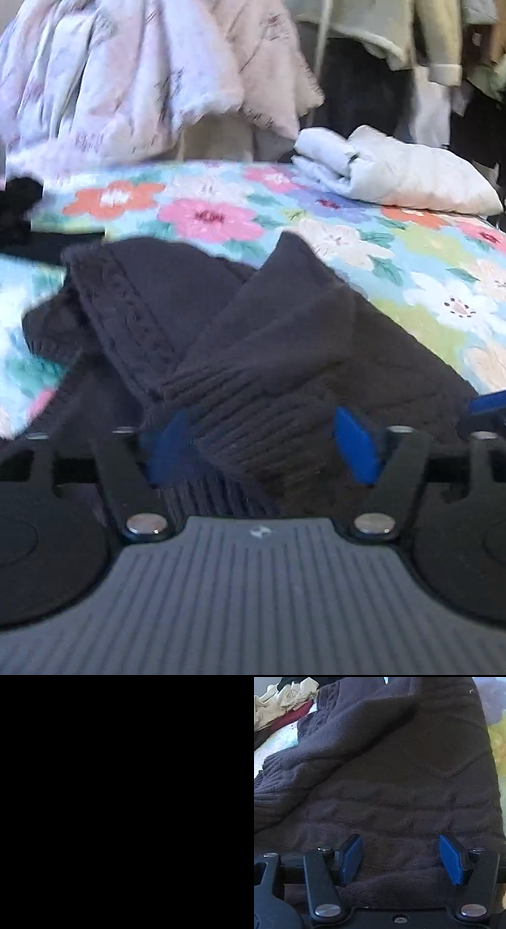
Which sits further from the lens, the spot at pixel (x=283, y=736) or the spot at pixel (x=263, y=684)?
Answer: the spot at pixel (x=263, y=684)
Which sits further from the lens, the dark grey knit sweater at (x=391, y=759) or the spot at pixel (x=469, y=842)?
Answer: the dark grey knit sweater at (x=391, y=759)
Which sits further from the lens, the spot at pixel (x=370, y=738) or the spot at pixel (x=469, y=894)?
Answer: the spot at pixel (x=370, y=738)
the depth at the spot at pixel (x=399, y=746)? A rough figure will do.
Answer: 24 cm
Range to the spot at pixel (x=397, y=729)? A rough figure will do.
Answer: 25 cm
